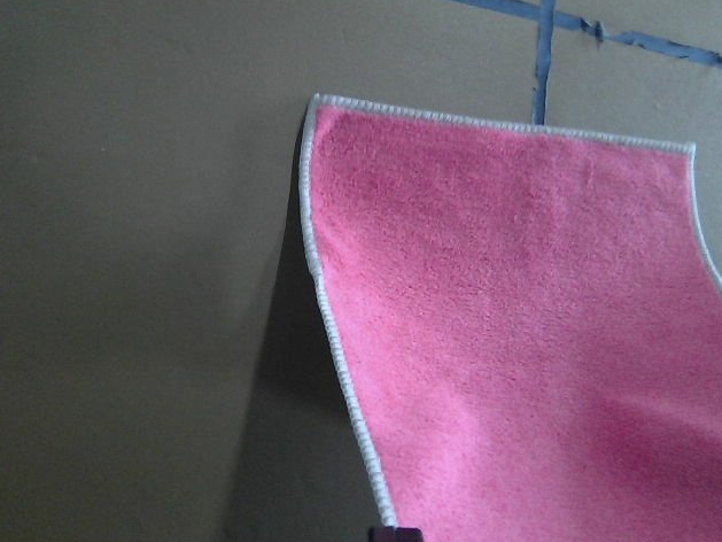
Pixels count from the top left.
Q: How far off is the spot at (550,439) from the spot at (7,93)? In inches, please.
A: 12.4 inches or so.
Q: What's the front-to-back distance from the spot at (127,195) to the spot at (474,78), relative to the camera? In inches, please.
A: Around 1.8 inches, I think.
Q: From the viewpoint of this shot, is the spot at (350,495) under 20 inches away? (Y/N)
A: Y
